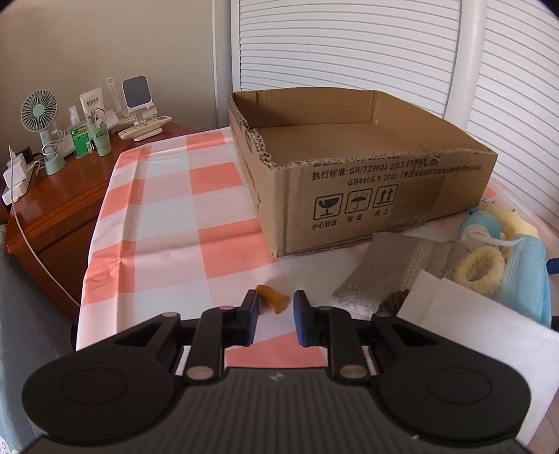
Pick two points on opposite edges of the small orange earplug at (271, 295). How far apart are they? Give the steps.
True size ≈ 2.3 cm
Opposite edges: (259, 285), (286, 308)
Size in the image = √((286 − 259)² + (308 − 285)²) = 35 px
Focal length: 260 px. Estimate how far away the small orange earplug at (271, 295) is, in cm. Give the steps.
Depth = focal length × true size ÷ size in the image = 260 × 2.3 ÷ 35 = 17.1 cm
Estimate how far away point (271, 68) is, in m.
0.71
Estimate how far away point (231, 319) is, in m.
0.10
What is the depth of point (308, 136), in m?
0.34
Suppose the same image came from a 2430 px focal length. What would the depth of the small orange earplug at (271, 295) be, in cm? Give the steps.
Depth = focal length × true size ÷ size in the image = 2430 × 2.3 ÷ 35 = 159.7 cm
